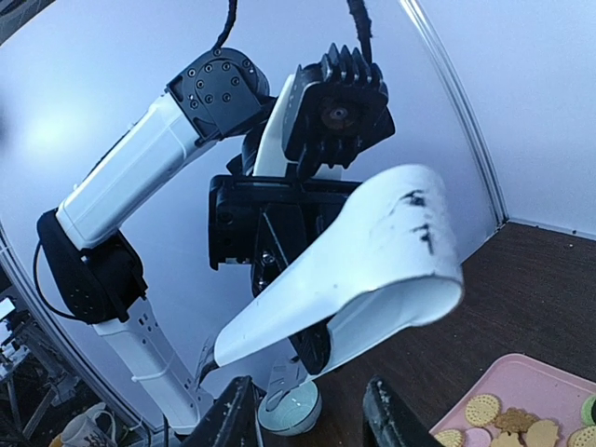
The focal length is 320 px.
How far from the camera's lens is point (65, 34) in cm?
42.3

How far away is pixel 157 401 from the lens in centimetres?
33.0

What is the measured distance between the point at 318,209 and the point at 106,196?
20.7cm

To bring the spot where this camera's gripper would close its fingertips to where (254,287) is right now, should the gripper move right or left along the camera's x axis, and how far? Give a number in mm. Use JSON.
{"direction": "left", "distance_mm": 30}

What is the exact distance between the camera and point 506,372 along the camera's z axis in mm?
341

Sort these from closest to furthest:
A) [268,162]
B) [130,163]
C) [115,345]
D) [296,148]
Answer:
[296,148] < [268,162] < [130,163] < [115,345]

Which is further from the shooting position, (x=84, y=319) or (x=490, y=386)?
(x=490, y=386)

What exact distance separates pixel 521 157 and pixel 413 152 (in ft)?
0.812

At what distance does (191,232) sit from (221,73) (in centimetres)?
38.5

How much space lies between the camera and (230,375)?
2.005 feet

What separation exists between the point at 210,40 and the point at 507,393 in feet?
2.411

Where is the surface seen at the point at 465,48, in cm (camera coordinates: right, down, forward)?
(34.3, -36.3, 53.9)

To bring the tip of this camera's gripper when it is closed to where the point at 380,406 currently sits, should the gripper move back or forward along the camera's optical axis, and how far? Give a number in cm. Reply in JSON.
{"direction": "back", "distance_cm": 2.0}

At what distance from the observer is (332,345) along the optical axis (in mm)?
126

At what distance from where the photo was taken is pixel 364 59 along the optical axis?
115 millimetres

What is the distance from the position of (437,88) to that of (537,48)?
264 millimetres

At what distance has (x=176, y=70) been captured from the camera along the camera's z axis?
1.629ft

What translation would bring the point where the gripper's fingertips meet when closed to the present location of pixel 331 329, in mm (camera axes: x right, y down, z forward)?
(11, -9, 35)

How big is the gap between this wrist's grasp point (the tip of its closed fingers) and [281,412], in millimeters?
458

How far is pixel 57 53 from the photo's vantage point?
1.398ft

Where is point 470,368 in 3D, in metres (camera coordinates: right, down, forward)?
(0.249, 0.219, 0.389)

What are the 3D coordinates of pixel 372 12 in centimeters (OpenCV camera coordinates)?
(15.0, -44.6, 56.5)

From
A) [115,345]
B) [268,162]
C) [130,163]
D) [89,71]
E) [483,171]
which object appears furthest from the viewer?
[483,171]

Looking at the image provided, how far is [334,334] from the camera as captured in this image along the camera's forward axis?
0.126 metres

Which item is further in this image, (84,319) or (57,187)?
(57,187)

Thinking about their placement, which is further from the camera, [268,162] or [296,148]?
[268,162]

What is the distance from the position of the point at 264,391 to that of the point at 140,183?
0.551 metres
